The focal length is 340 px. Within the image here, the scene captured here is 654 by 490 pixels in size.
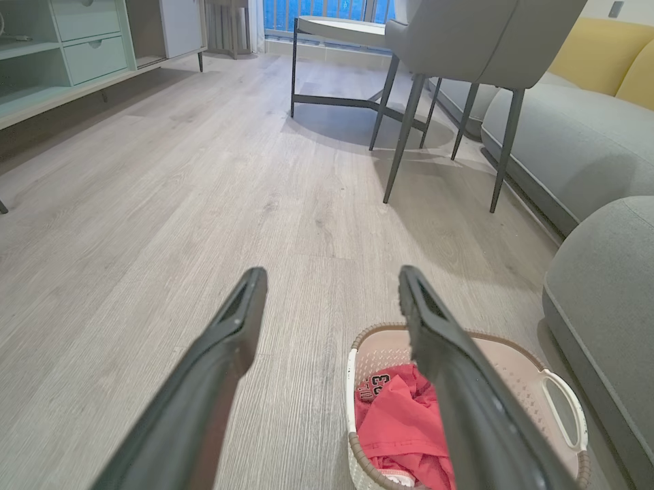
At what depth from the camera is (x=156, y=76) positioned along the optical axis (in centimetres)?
216.0

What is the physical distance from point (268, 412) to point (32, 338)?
47.8 cm

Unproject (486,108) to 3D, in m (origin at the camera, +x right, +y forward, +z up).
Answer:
(0.821, 1.640, 0.705)

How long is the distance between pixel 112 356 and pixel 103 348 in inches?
1.10

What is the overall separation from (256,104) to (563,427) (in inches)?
75.98

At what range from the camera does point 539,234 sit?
1050 millimetres

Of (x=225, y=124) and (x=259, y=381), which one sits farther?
(x=225, y=124)

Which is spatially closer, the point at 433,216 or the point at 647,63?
the point at 433,216

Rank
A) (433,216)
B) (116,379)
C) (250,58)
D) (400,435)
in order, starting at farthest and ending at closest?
(250,58) > (433,216) > (116,379) > (400,435)

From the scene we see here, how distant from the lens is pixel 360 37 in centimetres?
137.6

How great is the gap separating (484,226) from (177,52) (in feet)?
6.44

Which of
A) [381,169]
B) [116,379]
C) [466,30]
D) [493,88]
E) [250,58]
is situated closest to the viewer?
[116,379]

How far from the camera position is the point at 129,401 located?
1.821 ft

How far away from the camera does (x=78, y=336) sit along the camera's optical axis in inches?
25.43

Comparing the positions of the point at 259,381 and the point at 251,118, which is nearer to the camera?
the point at 259,381

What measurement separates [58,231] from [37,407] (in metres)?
0.52

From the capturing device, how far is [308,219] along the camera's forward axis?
1018 millimetres

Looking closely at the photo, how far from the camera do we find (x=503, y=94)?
4.837ft

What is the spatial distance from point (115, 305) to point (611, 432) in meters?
0.93

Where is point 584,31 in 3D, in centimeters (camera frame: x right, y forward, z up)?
(148.0, 173.9, 122.8)

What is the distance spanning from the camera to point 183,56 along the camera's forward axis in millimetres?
2010

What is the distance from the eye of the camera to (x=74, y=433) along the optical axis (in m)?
0.51

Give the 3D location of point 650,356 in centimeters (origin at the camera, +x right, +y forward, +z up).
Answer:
(45.2, 43.2, -15.7)
